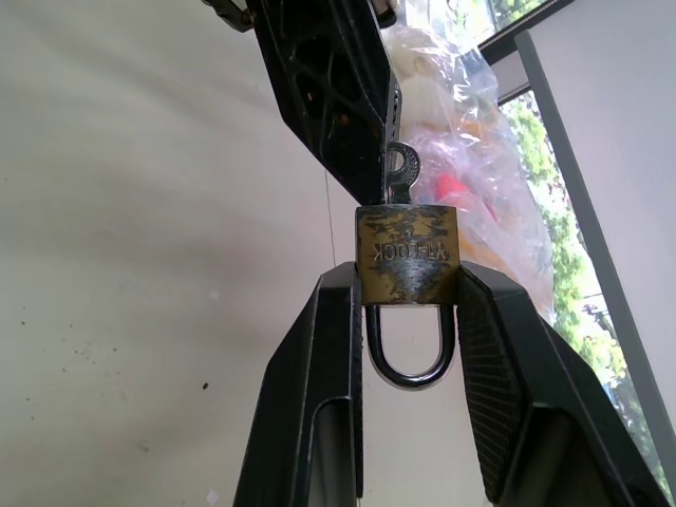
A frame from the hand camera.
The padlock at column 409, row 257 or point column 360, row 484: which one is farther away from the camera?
padlock at column 409, row 257
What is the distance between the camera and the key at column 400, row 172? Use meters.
0.110
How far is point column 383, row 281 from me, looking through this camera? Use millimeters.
97
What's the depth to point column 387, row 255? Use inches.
3.9
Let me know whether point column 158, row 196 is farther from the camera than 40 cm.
no
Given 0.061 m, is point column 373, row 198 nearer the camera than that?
no
